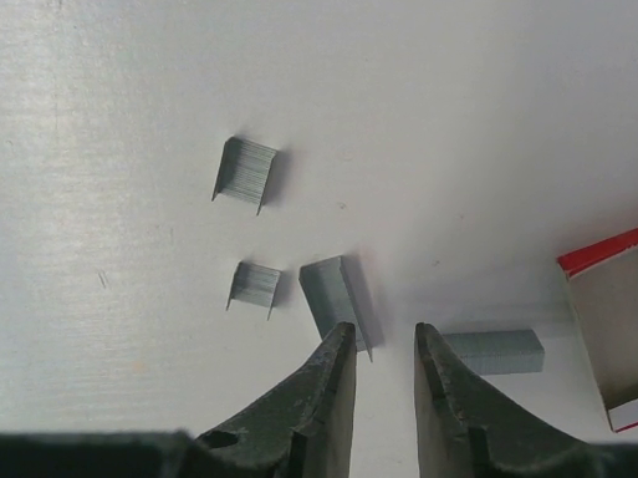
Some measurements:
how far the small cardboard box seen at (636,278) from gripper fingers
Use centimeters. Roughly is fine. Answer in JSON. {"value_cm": 8}
